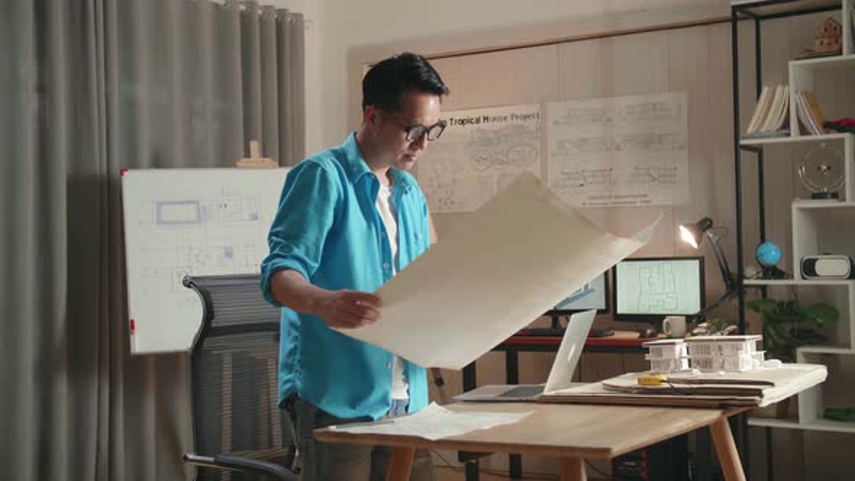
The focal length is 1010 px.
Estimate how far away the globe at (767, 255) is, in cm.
419.9
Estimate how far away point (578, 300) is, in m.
4.684
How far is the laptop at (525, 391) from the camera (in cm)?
204.7
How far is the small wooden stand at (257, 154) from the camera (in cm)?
440.2
